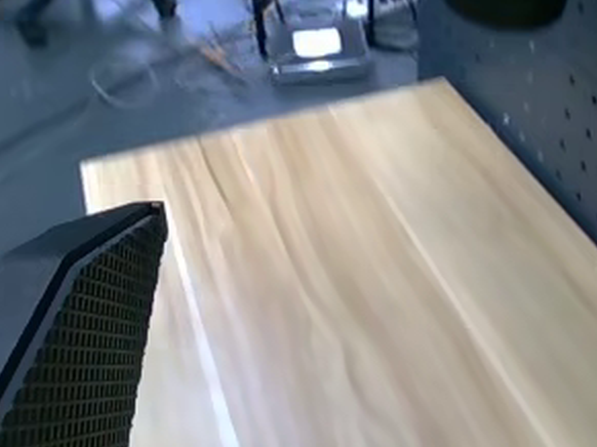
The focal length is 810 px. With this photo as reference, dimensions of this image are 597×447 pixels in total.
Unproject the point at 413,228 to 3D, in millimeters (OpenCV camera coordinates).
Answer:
(73, 3, 507)

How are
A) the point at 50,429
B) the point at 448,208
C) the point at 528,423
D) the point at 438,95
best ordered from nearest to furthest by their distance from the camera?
the point at 50,429 < the point at 528,423 < the point at 448,208 < the point at 438,95

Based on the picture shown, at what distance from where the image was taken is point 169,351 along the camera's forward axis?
451 millimetres

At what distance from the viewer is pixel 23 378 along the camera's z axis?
0.225 feet

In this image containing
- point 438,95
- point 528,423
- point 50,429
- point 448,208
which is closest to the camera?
point 50,429

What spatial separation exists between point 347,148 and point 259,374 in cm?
20.5

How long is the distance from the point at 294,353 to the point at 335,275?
6.2 cm

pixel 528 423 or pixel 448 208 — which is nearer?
pixel 528 423

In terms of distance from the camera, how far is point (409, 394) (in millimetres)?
413

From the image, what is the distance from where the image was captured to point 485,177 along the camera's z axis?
540 millimetres

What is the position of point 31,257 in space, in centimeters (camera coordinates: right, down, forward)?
(-2.7, 0.3, 8.4)

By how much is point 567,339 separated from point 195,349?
0.20 meters

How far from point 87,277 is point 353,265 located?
0.41 metres

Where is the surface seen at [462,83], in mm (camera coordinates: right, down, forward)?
(130, -110, 623)

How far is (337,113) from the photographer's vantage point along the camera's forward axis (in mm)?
618

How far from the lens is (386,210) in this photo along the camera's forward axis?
20.62 inches

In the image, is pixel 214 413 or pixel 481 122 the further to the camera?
pixel 481 122

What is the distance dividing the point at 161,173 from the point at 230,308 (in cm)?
14.6

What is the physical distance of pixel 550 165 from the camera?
1.691 feet

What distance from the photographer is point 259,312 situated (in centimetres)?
46.5

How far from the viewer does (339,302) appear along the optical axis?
0.47 m
